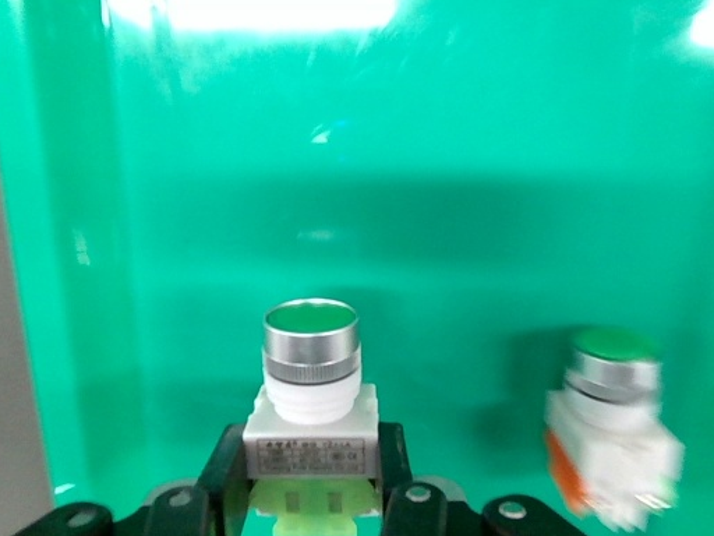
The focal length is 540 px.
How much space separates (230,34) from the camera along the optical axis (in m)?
0.172

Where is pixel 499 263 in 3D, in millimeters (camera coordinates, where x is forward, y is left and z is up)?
(195, -51, 2)

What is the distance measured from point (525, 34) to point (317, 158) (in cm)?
7.8

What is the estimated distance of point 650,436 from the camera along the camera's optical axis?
7.09 inches

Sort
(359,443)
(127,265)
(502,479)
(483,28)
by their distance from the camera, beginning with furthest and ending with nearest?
(502,479), (127,265), (483,28), (359,443)

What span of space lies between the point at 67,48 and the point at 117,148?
34mm

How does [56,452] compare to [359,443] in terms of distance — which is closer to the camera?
[359,443]

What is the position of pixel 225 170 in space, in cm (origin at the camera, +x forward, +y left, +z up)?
(18.5, 4.5, 3.3)

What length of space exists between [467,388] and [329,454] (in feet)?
0.274

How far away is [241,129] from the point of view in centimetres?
18.1

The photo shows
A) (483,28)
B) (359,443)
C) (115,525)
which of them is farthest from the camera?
(483,28)

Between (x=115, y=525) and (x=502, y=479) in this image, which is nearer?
(x=115, y=525)

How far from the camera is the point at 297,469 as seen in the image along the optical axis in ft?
0.475

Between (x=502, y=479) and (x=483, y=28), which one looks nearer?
(x=483, y=28)

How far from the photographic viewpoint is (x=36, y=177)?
159mm

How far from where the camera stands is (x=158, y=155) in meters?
0.183

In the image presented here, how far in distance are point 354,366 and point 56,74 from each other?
123 millimetres

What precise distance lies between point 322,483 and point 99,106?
13.7 centimetres

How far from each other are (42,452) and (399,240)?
0.171 m

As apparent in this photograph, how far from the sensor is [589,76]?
17.7 cm

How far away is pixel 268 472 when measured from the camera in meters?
0.146

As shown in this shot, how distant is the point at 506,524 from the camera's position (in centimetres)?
10.5

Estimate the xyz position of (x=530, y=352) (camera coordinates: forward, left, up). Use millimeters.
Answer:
(206, -66, -32)
